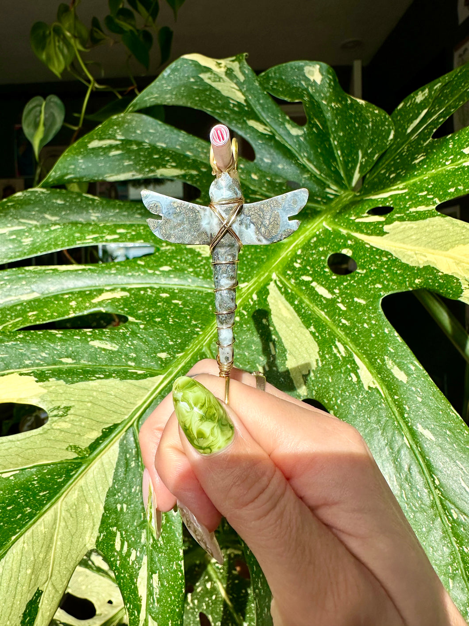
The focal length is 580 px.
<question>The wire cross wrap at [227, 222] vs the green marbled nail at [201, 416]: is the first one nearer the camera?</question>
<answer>No</answer>
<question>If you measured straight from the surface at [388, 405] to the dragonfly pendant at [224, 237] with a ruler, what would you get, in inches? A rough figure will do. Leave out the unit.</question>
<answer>3</answer>
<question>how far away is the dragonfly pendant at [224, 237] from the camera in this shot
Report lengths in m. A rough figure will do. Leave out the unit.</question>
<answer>0.17</answer>
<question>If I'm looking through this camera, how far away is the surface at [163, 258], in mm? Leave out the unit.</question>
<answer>248</answer>
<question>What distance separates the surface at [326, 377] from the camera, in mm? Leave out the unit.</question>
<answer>221</answer>
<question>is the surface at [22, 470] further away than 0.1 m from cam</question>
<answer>Yes</answer>
